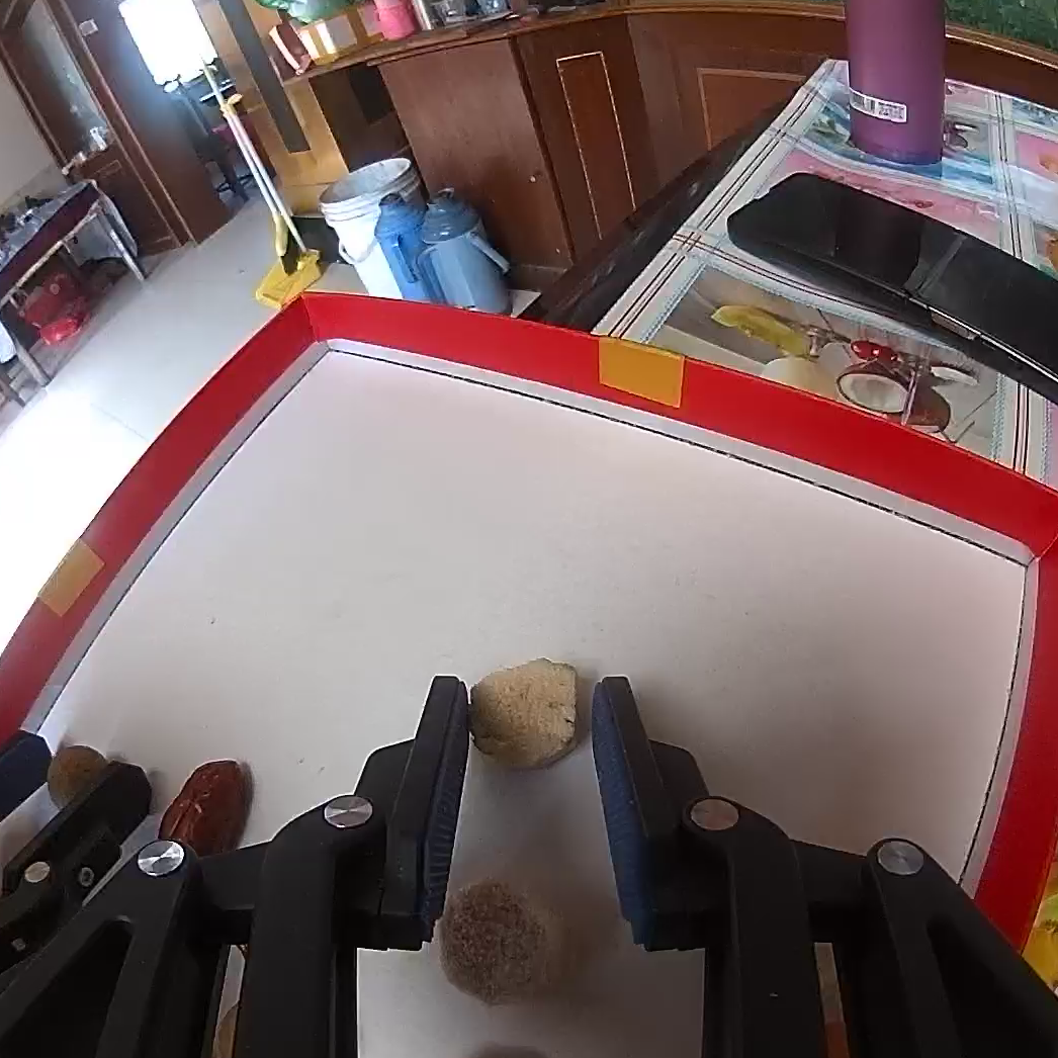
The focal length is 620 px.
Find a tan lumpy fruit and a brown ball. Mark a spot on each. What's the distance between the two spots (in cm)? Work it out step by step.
Tan lumpy fruit: at (525, 715), depth: about 12.2 cm
Brown ball: at (73, 771), depth: about 12.7 cm
Difference in the image plane: about 12.6 cm
Depth difference = 12.7 - 12.2 = 0.5 cm
Straight-line distance = sqrt(difference in the image plane^2 + depth difference^2) = sqrt(12.6^2 + 0.5^2) = 12.6 cm
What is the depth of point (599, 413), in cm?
18.0
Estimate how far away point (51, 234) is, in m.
2.255
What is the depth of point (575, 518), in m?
0.164
